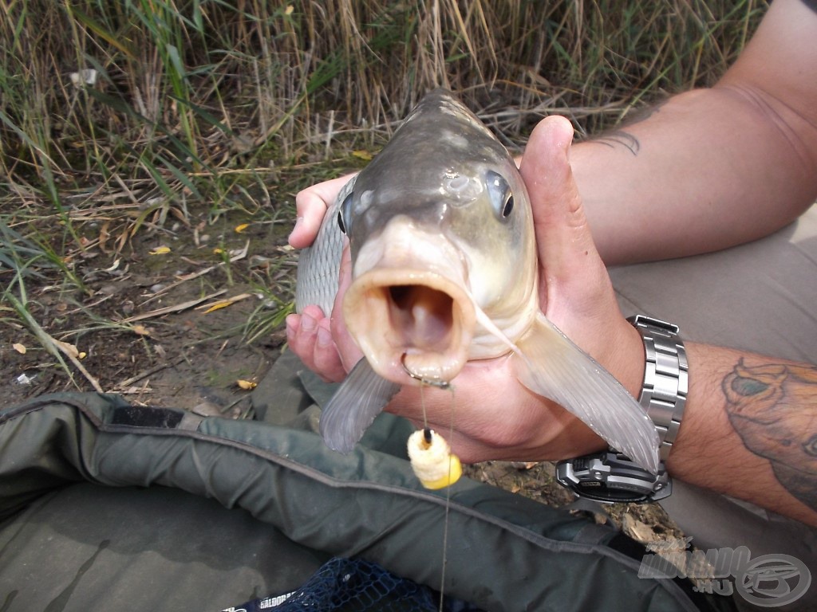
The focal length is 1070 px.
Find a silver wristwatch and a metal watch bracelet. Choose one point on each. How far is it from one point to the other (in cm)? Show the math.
Silver wristwatch: pixel (657, 407), depth ≈ 42.5 cm
Metal watch bracelet: pixel (664, 378), depth ≈ 42.4 cm
Gap in the image plane ≈ 1.2 cm
Depth gap = 42.5 − 42.4 = 0.1 cm
Total distance = √(gap in the image plane² + depth gap²) = √(1.2² + 0.1²) = 1.2 cm
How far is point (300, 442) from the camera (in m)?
0.517
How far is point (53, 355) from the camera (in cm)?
62.6
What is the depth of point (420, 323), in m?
0.332
